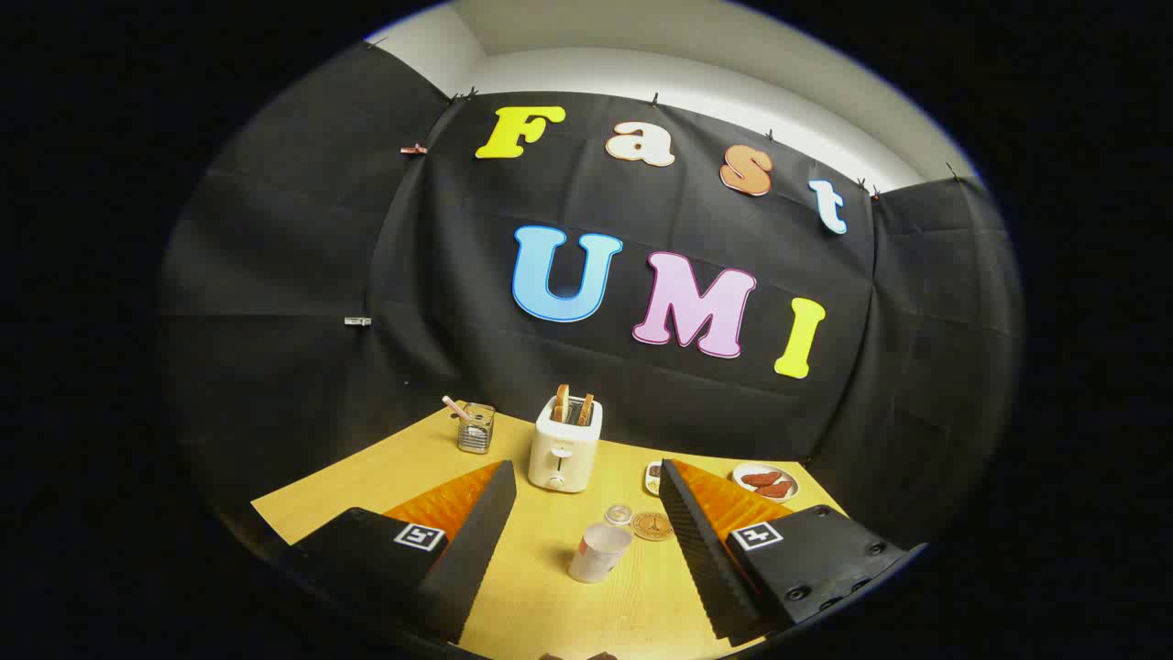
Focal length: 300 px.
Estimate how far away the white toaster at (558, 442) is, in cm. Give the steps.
True size ≈ 11.3 cm
Endpoints: (533, 438), (596, 449)
Size in the image = sqrt((596 - 533)^2 + (449 - 438)^2) = 64 px
Distance = focal length * true size / size in the image = 300 * 11.3 / 64 = 53.0 cm
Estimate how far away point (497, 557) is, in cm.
30.4
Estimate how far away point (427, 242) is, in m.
0.825
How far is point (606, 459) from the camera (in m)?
0.687
